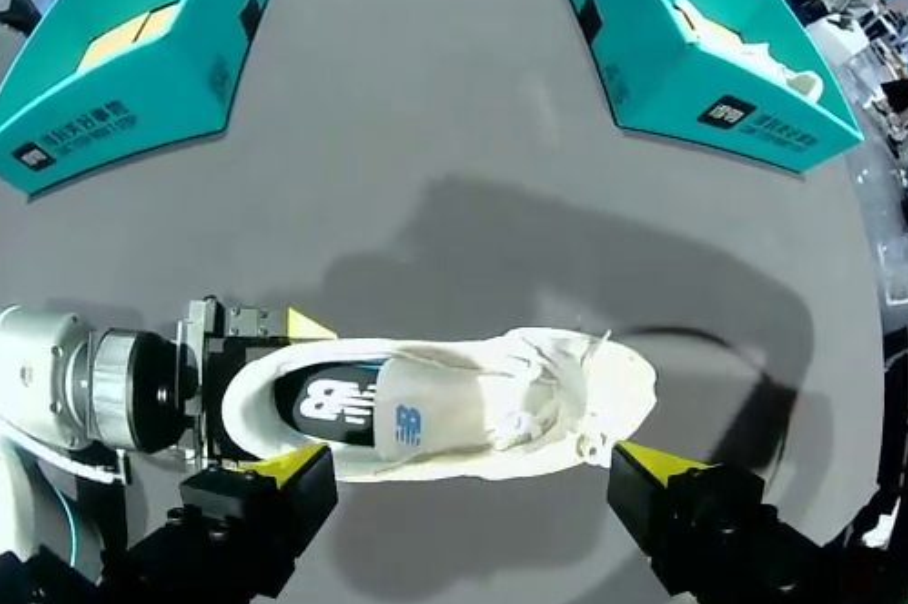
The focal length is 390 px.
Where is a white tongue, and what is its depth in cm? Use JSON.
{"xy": [433, 410], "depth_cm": 20.1}
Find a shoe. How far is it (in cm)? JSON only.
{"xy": [526, 402], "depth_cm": 23.0}
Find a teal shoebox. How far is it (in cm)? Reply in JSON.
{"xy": [672, 88], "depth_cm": 27.3}
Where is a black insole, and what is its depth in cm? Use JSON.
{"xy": [324, 401], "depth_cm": 23.7}
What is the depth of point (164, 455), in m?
0.24
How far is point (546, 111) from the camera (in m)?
0.34
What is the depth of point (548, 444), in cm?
22.5
